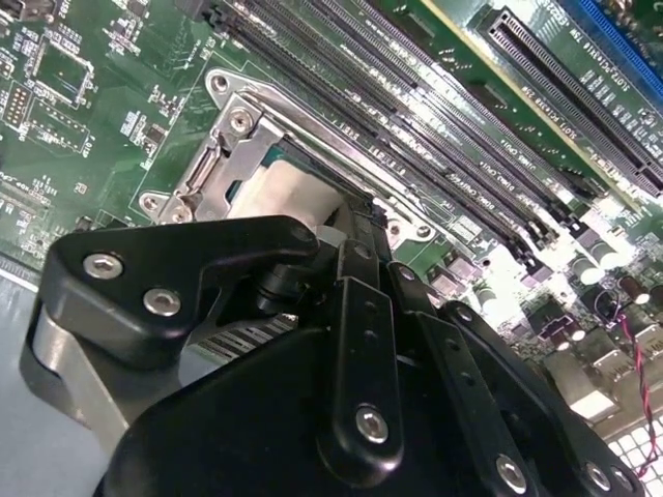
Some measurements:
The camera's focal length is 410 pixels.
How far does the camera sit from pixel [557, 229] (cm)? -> 15.2 centimetres
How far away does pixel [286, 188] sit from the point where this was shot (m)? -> 0.151 metres
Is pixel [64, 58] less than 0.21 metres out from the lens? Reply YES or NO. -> YES
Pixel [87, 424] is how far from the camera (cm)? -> 6.8 centimetres
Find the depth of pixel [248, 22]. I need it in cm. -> 12.5 centimetres
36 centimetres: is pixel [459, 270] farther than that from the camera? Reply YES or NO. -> NO
